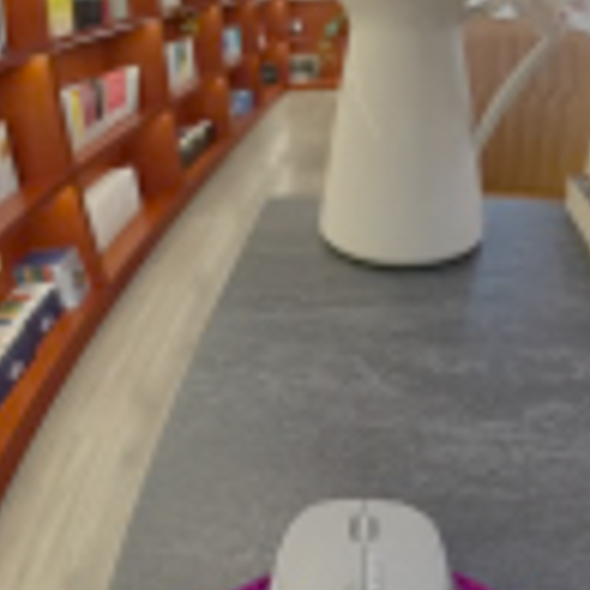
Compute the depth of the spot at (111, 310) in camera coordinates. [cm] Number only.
182
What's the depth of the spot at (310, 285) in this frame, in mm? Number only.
365
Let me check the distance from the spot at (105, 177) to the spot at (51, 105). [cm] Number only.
74
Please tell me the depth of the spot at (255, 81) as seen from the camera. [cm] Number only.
367
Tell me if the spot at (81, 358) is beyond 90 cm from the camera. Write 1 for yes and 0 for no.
1
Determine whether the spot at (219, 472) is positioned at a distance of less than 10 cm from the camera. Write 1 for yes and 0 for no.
0
